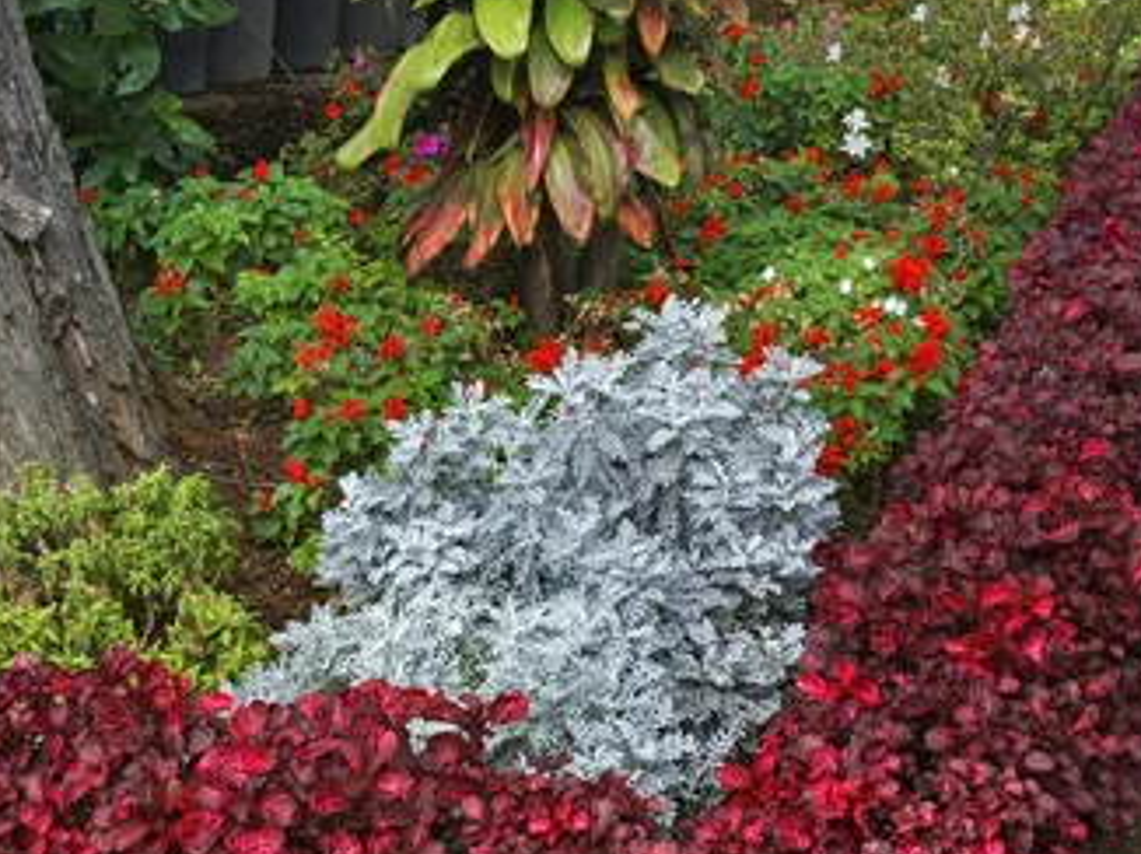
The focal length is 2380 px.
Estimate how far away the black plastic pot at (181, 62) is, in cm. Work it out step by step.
Edge pixels: (184, 29), (184, 96)
Physical size: about 22.4 cm
Size in the image = 96 - 29 = 67 px
Distance from the camera = focal length * physical size / size in the image = 2380 * 22.4 / 67 = 795.7 cm
